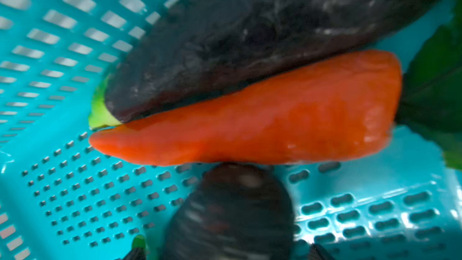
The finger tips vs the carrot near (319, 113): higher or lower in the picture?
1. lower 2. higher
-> 1
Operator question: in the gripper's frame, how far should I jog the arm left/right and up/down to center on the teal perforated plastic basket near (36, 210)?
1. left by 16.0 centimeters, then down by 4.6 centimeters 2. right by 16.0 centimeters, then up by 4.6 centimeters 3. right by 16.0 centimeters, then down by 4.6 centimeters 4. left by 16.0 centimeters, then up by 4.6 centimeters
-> 1
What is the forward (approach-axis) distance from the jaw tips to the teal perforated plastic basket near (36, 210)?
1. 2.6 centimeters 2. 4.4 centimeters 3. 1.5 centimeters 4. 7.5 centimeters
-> 4
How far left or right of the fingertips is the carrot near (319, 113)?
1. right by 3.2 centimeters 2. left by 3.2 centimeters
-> 1
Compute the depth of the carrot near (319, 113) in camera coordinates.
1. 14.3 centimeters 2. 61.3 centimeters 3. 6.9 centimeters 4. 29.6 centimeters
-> 3
